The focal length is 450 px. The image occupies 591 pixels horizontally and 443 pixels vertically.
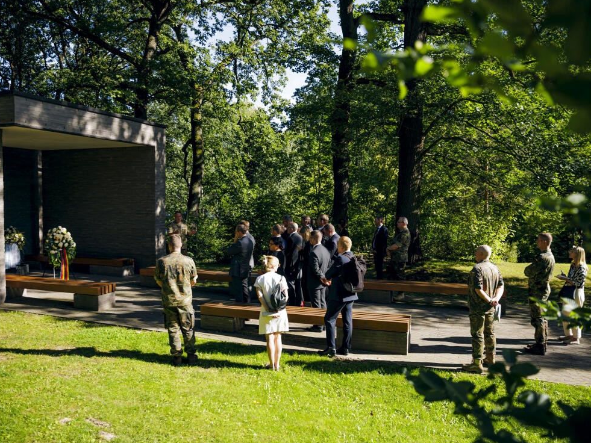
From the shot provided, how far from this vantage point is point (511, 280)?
615 inches

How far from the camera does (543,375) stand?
6895 millimetres

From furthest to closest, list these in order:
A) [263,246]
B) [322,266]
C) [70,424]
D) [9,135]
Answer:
1. [263,246]
2. [9,135]
3. [322,266]
4. [70,424]

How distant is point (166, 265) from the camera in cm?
726

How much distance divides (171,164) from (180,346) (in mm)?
26418

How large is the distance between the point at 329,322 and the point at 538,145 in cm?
930

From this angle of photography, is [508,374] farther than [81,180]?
No

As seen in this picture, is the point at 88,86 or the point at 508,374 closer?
the point at 508,374

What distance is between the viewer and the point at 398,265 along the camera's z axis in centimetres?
1337

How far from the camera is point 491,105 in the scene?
13.7m

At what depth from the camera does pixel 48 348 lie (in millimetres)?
7971

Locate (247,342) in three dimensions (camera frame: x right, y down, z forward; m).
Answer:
(-0.90, 2.30, 8.68)

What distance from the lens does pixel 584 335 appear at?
9.21 meters

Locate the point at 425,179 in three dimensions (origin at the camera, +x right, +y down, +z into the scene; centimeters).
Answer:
(551, -178, 1907)

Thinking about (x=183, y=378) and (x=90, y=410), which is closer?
(x=90, y=410)

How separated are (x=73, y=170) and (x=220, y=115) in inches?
293

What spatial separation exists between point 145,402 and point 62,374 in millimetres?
1746

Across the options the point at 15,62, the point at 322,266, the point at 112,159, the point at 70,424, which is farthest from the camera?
the point at 15,62

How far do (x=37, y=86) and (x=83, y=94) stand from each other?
3.35 m

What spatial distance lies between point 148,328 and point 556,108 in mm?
10951

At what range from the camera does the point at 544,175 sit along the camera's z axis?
12.4m

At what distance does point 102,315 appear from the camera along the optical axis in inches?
408

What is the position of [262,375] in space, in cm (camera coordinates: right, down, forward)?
(-49, 232, 688)
